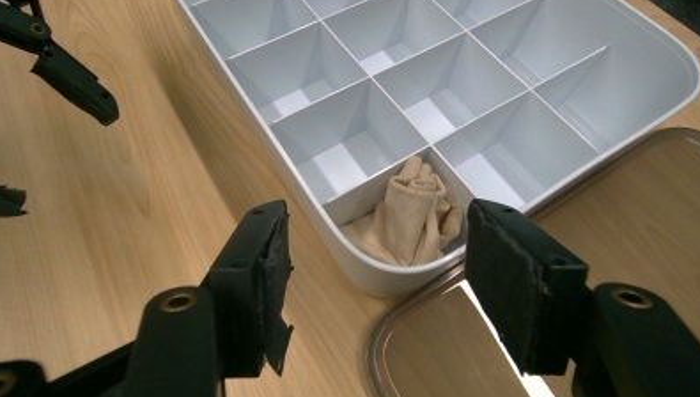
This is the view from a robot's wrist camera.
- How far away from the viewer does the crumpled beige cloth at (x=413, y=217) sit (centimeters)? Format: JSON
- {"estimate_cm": 21.0}
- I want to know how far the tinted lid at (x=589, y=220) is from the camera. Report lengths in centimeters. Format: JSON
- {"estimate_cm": 26.1}
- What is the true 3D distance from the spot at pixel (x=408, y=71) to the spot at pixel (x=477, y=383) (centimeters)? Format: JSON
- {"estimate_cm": 20.0}
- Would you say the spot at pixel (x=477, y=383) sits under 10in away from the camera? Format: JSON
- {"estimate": true}
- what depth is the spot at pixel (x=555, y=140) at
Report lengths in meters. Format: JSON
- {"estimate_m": 0.245}
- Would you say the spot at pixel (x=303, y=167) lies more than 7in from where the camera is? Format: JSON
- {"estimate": true}
